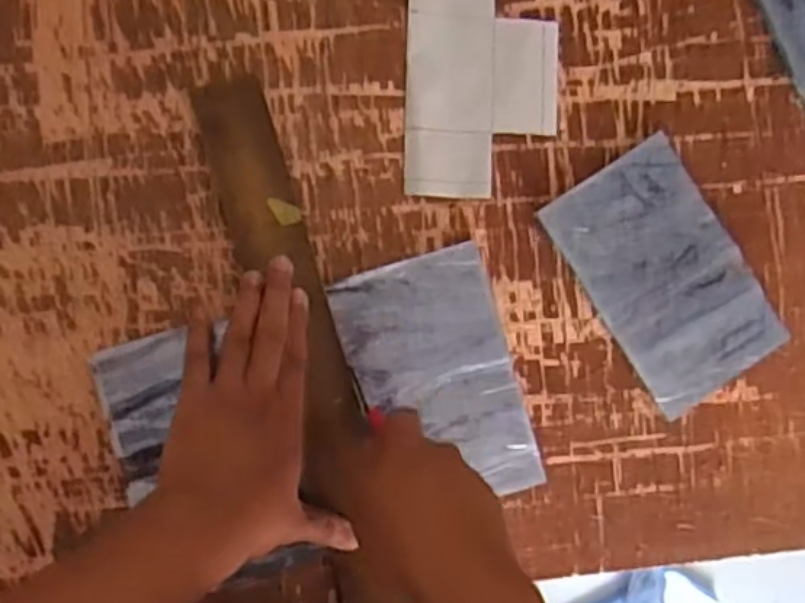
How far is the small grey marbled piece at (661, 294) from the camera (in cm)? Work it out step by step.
Edges: (597, 172), (733, 380)
True size ≈ 17.3 cm
Size in the image = √((733 − 597)² + (380 − 172)²) = 249 px
Focal length ≈ 820 px
Depth = focal length × true size / size in the image = 820 × 17.3 / 249 = 57.0 cm
